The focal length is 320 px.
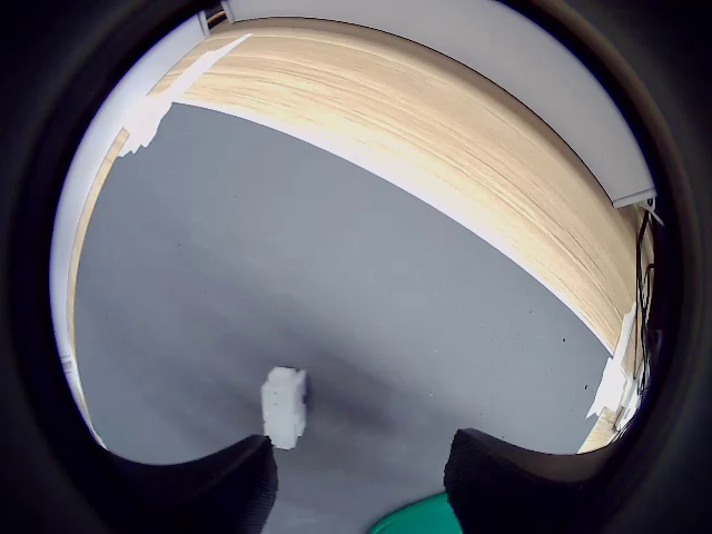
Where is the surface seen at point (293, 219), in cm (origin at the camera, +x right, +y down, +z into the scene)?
(-2.5, -2.1, 11.5)

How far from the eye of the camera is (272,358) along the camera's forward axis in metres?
0.110

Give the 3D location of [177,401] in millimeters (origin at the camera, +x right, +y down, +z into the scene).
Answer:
(-85, 59, 107)

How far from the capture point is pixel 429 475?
0.108m

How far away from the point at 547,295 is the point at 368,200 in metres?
0.089

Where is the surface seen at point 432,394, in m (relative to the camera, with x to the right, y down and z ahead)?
(0.028, 0.046, 0.111)

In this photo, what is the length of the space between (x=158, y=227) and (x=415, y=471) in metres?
0.160

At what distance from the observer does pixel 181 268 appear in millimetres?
112

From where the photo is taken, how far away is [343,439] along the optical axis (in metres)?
0.109

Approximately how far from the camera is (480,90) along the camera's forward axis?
0.123m

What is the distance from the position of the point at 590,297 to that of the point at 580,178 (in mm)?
70

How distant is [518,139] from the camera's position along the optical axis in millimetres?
122

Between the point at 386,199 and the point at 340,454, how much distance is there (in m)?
0.104

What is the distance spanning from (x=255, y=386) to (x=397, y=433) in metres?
0.059

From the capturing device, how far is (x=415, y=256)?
4.52 inches

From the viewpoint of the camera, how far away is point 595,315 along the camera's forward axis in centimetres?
11.6

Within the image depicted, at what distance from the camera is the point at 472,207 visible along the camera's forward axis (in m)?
0.117
